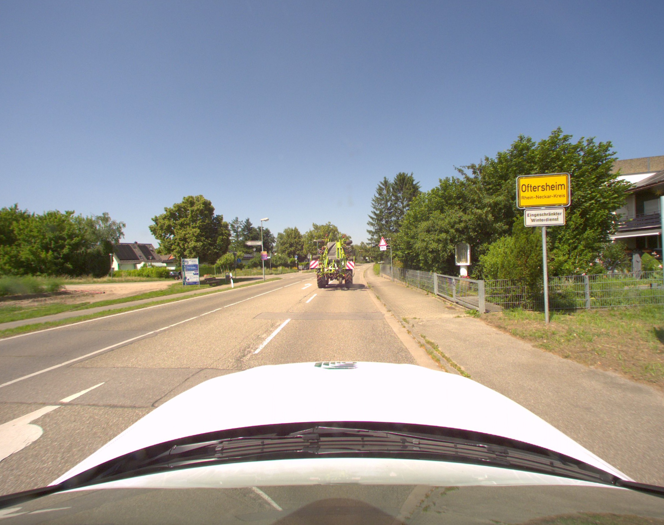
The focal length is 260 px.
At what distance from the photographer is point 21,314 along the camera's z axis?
12433mm

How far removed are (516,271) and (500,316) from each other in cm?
149

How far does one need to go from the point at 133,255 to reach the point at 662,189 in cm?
9176

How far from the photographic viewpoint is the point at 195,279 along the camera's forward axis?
23.9 m

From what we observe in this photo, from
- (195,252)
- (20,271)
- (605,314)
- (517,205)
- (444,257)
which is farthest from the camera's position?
(20,271)

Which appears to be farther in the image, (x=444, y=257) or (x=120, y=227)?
(x=120, y=227)

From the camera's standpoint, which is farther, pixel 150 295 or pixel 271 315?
pixel 150 295

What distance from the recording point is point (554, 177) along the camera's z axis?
534cm

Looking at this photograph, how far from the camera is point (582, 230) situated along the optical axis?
31.8 ft

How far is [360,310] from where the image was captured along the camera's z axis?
8771 mm

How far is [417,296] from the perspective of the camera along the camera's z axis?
1122 centimetres

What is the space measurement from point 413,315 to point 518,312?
251 centimetres

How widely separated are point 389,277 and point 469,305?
49.3 feet

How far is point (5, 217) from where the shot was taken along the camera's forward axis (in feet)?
134

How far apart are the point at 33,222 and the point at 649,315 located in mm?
72434

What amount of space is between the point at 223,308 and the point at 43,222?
52.6 meters

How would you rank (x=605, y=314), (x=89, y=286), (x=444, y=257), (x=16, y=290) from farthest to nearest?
(x=89, y=286)
(x=16, y=290)
(x=444, y=257)
(x=605, y=314)

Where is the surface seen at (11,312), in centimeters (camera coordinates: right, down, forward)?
(-1589, 246, 1293)

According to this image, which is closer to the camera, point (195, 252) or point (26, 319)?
point (26, 319)

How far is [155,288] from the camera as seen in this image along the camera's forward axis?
2464 cm

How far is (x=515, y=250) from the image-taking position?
6827mm

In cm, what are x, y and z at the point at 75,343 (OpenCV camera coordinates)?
(-534, 167, 543)

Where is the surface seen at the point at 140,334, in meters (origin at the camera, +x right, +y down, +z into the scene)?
(-4.43, 1.65, 6.04)
